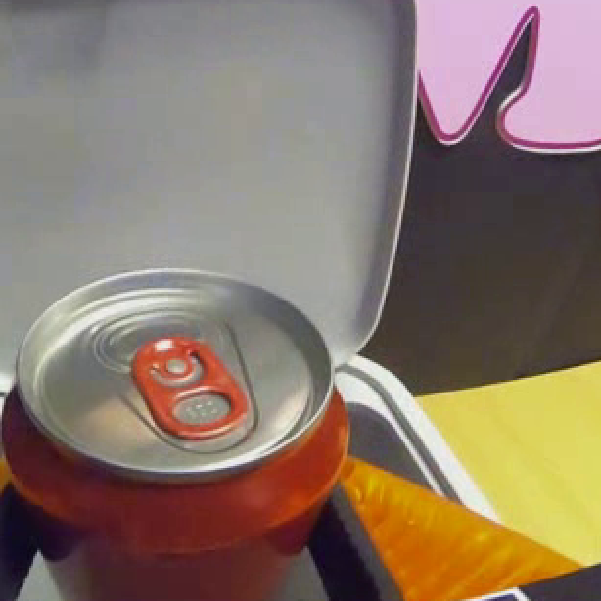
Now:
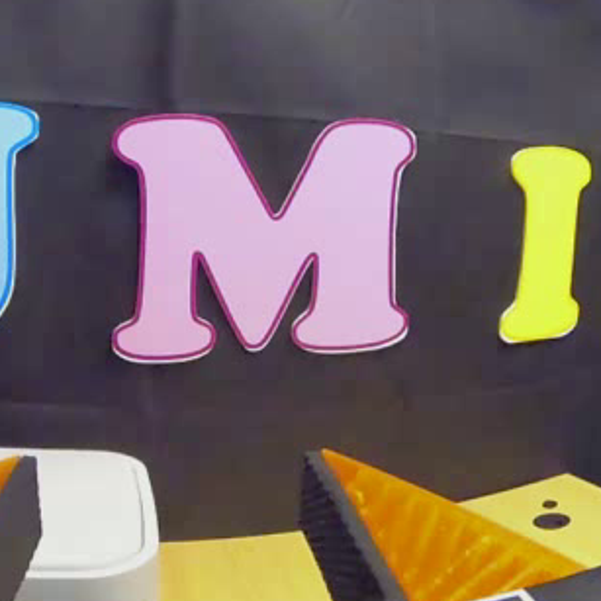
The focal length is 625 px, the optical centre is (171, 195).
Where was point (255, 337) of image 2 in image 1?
[452, 124]
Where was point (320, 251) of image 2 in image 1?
[541, 6]
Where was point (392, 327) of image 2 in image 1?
out of view
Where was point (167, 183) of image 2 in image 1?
out of view
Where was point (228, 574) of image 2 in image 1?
hidden
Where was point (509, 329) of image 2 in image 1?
out of view
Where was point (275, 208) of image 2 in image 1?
out of view
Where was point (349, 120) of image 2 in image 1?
out of view
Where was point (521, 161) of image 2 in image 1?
out of view
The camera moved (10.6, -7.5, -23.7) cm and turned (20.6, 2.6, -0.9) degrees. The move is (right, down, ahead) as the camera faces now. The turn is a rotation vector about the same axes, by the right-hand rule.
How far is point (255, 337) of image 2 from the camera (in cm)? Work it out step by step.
Match in image 1: (452, 124)
Lens distortion: too large to triangulate
Estimated depth ~ 70.3 cm
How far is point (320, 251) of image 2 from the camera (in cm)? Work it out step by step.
Match in image 1: (541, 6)
Lens distortion: too large to triangulate
Estimated depth ~ 71.1 cm
